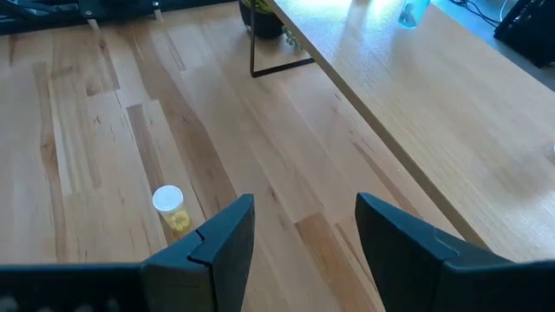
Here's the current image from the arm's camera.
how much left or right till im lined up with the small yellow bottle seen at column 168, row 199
4.6 inches left.
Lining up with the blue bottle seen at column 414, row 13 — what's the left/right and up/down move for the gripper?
5.0 inches right, 3.7 inches up.
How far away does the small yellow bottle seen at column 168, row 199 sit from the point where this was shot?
Around 10.1 inches.
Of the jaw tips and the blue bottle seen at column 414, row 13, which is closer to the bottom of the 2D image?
The jaw tips.
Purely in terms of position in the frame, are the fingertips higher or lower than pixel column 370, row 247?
Higher.
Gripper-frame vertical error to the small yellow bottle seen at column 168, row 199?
2.8 inches down.
